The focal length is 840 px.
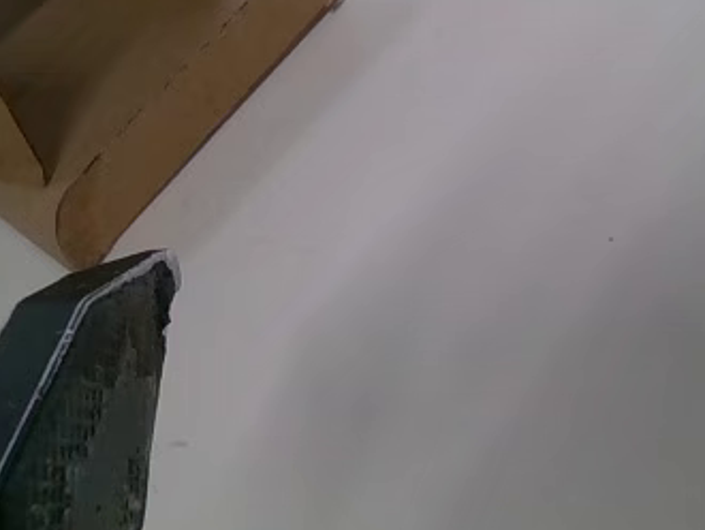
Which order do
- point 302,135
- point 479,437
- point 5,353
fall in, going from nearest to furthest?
point 5,353 → point 479,437 → point 302,135

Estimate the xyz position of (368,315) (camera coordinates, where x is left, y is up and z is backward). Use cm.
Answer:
(-0.3, -0.9, -15.9)

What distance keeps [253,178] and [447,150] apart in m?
0.045

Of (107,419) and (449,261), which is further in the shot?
(449,261)

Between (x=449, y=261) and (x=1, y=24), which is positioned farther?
(x=1, y=24)

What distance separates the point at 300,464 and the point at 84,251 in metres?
0.075

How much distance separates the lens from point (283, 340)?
0.162 metres

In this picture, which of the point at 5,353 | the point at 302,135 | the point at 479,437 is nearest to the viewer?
the point at 5,353

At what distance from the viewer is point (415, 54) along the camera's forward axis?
19.5cm

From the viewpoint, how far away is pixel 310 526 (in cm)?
14.0

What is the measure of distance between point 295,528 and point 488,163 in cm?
8.0

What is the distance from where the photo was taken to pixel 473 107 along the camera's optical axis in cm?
17.9

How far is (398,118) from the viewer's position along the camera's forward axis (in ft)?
0.609

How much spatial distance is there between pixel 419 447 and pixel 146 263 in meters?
0.066

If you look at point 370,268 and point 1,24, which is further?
point 1,24

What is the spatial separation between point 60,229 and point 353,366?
0.074m

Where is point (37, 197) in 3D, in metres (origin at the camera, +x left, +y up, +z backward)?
(0.073, 0.016, -0.197)

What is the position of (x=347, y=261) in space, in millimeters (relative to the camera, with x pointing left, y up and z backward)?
(1, 1, -168)

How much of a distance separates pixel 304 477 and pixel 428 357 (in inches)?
1.18

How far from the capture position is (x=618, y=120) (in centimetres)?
16.3

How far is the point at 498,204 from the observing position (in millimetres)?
163

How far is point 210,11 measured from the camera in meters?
0.216

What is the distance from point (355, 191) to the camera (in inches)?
7.01
